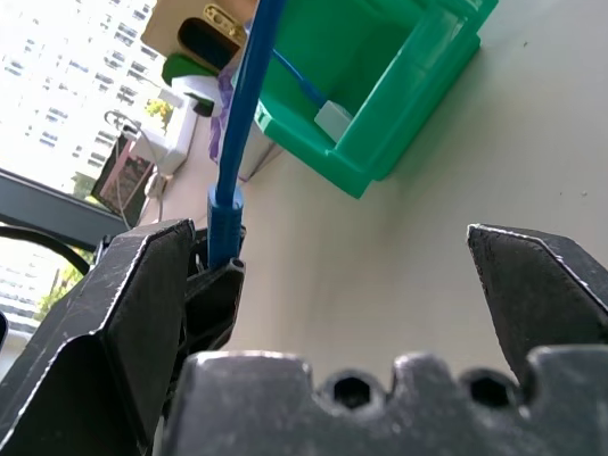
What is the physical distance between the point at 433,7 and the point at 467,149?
3.12 inches

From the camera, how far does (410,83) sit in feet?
0.823

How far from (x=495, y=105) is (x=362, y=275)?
117 mm

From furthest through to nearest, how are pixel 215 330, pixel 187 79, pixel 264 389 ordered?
pixel 187 79 → pixel 215 330 → pixel 264 389

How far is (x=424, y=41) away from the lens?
244 mm

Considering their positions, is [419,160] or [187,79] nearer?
[419,160]

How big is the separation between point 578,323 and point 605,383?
2.2 centimetres

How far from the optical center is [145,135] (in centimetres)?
72.2

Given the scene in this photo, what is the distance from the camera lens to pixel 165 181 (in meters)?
0.792

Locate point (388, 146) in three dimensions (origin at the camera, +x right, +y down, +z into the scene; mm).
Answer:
(49, -48, 262)

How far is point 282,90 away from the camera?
36.1 centimetres

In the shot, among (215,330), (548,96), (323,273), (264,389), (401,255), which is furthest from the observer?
(323,273)

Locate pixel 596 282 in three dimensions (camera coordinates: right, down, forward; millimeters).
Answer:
(44, 8, 68)

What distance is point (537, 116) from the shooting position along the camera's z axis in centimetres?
20.4

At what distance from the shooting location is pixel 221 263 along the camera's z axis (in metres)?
0.141

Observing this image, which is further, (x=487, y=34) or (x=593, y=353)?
(x=487, y=34)

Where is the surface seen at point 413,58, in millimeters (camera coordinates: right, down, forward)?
(60, -93, 247)

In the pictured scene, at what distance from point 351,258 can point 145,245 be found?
0.697 ft

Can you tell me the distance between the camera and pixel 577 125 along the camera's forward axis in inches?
7.31

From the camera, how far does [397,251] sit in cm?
24.7

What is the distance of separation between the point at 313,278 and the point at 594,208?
177 mm

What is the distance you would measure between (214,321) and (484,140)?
160 millimetres

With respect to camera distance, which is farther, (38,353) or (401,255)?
(401,255)
